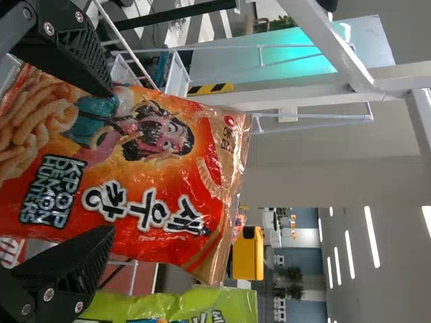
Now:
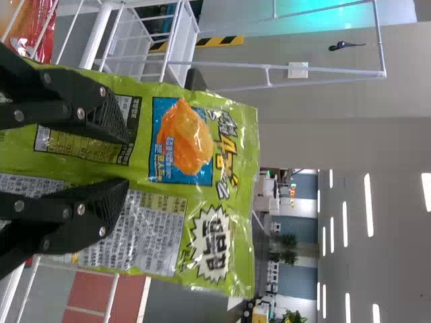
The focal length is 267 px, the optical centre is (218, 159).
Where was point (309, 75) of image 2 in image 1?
[299, 120]
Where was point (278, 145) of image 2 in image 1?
[274, 187]
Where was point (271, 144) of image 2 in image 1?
[268, 186]
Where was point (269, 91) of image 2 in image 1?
[261, 137]
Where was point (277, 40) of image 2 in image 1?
[266, 86]
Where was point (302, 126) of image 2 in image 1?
[296, 170]
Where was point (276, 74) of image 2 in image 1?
[267, 119]
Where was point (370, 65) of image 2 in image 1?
[357, 108]
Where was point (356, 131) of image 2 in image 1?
[351, 171]
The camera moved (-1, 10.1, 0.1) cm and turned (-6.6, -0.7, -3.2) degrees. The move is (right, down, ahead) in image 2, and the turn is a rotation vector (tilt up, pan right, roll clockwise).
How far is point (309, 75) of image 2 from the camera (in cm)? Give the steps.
Same point in image 1: (299, 120)
Lens distortion: small
Corrected for the turn = (299, 120) rotated by (6.6, 0.7, 3.2) degrees = (307, 93)
Parallax in y = 93 - 75 = 18 px
Pixels from centre = 93 - 159 = -66 px
Depth = (focal length · move down - pixels from centre · move ahead) / parallax = (267 · 10.1 - (-66) · 0.1) / 18 = (2696.7 - (-6.6)) / 18 = 2703.3 / 18 = 150.2 cm
